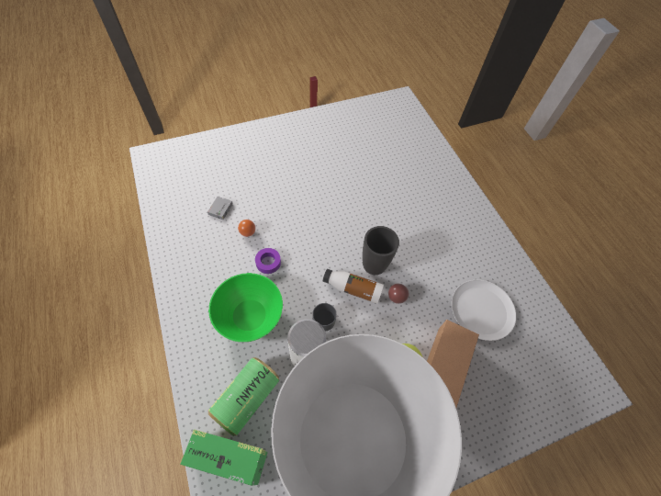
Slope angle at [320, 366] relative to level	81°
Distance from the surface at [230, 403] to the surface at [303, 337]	17 cm
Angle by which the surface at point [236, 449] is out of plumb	90°
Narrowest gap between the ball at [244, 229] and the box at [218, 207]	5 cm
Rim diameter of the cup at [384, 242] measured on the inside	6 cm
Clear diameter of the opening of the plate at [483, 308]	13 cm
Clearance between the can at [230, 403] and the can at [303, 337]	4 cm
